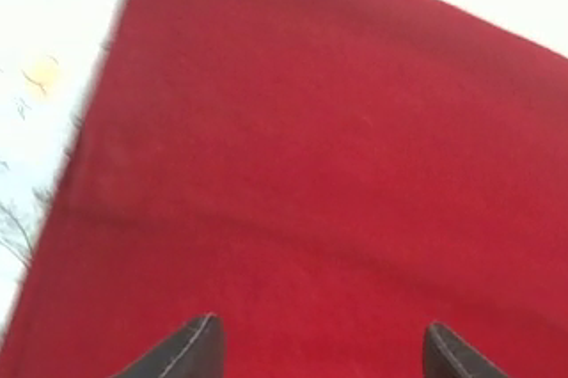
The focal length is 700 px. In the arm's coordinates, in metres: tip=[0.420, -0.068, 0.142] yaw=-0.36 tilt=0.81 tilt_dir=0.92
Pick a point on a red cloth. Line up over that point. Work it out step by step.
Red cloth: pixel (327, 162)
Where the gripper would land: (228, 266)
Gap right in the picture ≈ 0.038 m
Gap up in the picture ≈ 0.040 m
Picture right, in the arm's axes = (cos(yaw), sin(yaw)) = (cos(-0.36), sin(-0.36)) = (0.936, -0.352)
Picture up, in the arm's axes = (-sin(yaw), cos(yaw)) = (0.352, 0.936)
Move = gap right * picture right + gap up * picture up = 0.038 * (0.936, -0.352) + 0.040 * (0.352, 0.936) = (0.050, 0.024) m
Target = tip + move = (0.420, -0.068) + (0.050, 0.024) = (0.470, -0.044) m
Distance to move = sqrt(0.050^2 + 0.024^2) = 0.055 m
Lined up before the move (within 0.02 m)? 0.055 >= 0.02, so no
